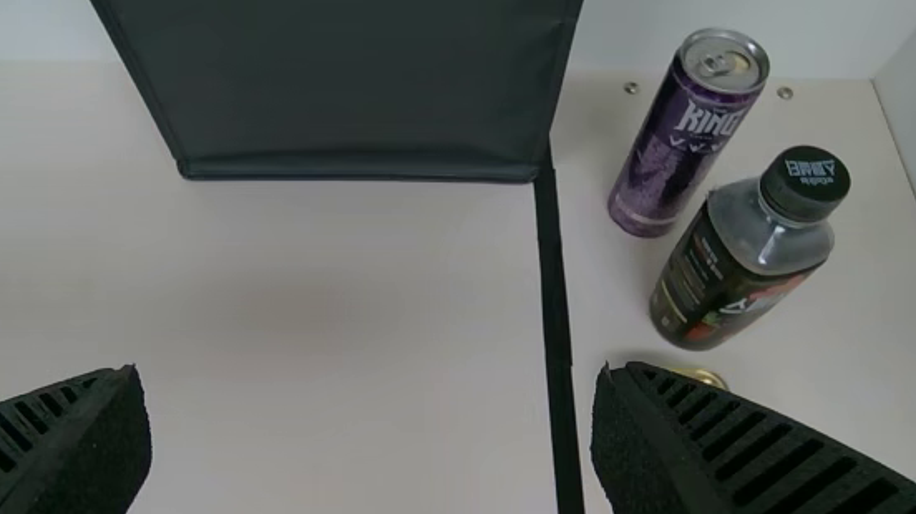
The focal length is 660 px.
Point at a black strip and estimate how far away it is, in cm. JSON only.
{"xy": [551, 254], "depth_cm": 50.8}
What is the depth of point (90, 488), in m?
0.092
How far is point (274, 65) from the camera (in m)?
0.427
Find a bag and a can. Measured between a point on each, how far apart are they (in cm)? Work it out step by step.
Bag: at (286, 60), depth ≈ 42.5 cm
Can: at (721, 68), depth ≈ 38.8 cm
Gap across the image ≈ 26.9 cm
Depth gap = 42.5 − 38.8 = 3.7 cm
Distance = √(gap across the image² + depth gap²) = √(26.9² + 3.7²) = 27.2 cm
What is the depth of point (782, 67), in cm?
58.6
